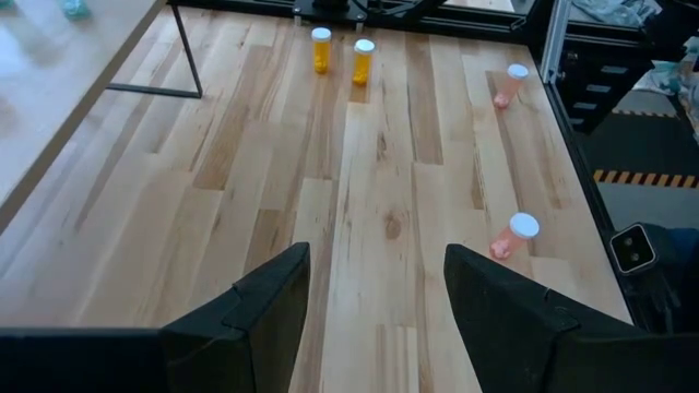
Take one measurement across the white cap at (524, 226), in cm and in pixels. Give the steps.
Physical size ≈ 2.7 cm
Edges: (513, 215), (534, 236)
Size in the image = sqrt((534 - 513)^2 + (236 - 215)^2) = 30 px
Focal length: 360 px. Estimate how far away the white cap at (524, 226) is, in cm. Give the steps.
Depth = focal length * physical size / size in the image = 360 * 2.7 / 30 = 32.4 cm
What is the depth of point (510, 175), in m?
0.465
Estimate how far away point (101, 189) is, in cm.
40.0
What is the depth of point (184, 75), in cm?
51.7
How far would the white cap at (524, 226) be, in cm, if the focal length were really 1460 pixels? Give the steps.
Depth = focal length * physical size / size in the image = 1460 * 2.7 / 30 = 131.4 cm
